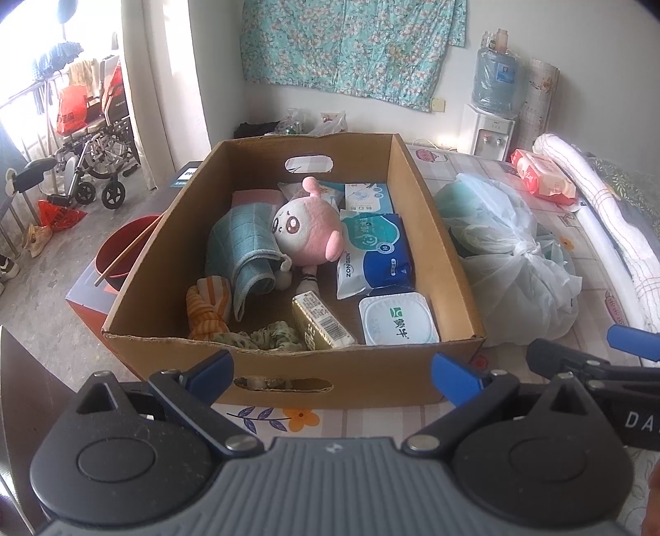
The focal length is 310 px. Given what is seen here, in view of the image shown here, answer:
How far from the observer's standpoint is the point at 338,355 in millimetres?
192

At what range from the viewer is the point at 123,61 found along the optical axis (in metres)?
0.934

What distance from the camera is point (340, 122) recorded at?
163.6 centimetres

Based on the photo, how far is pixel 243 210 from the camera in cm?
37.0

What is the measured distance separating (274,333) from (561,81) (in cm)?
221.1

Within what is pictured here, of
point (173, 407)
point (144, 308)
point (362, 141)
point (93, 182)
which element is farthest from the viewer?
point (93, 182)

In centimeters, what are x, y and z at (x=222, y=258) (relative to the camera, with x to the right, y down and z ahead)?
(-12.7, -2.5, 34.2)

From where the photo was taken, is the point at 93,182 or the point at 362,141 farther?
the point at 93,182

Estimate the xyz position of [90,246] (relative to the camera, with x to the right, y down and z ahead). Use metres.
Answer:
(-1.271, -0.175, 1.245)

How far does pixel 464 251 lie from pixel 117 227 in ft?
5.433

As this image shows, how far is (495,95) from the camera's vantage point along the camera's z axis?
1.339m

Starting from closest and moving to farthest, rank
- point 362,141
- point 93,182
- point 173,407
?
1. point 173,407
2. point 362,141
3. point 93,182

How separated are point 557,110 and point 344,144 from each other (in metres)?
1.934

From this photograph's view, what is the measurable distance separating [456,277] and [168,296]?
0.888ft

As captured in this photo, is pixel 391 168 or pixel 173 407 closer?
pixel 173 407

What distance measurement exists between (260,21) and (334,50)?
50.2cm

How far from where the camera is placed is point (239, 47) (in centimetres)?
142.4

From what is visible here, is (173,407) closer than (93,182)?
Yes

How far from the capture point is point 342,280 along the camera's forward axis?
32.9cm

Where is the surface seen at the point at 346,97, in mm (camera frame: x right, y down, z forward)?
(83, -1148, 1702)

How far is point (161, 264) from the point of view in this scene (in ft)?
0.909

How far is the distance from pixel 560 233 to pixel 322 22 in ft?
5.653

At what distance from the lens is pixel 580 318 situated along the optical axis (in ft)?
1.086
